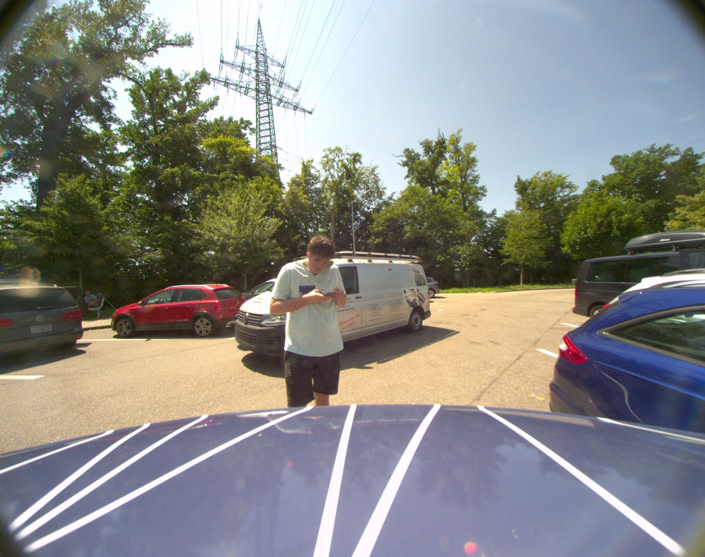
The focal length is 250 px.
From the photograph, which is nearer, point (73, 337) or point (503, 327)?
point (73, 337)

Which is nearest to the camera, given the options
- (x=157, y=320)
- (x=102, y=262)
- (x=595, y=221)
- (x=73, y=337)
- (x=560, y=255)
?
(x=73, y=337)

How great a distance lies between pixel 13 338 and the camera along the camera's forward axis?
4.85 m

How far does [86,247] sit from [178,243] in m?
8.50

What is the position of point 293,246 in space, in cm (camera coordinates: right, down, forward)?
(-561, -326, 2301)

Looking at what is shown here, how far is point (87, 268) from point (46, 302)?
8.43 m

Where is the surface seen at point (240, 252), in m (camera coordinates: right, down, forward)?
(-7.28, -1.84, 15.85)

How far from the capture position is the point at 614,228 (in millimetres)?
23371

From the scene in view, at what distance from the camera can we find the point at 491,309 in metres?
11.9

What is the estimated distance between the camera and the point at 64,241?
11042 millimetres

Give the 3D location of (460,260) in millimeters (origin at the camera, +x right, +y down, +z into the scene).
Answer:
(12314, -2432, 28509)

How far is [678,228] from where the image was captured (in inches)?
595

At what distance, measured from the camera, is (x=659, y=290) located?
3.39 meters

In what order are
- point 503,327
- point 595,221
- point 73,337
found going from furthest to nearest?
point 595,221 > point 503,327 > point 73,337

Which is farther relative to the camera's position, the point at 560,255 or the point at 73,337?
the point at 560,255

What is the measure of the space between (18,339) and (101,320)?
7.05 metres

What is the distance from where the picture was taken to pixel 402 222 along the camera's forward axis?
30.0 m

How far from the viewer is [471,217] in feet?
110

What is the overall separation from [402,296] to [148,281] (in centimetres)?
2168

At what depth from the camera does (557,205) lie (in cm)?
3845

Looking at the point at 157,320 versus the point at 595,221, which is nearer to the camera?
the point at 157,320

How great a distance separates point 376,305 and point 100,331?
9.80 m

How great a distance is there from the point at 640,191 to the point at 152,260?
2941 inches
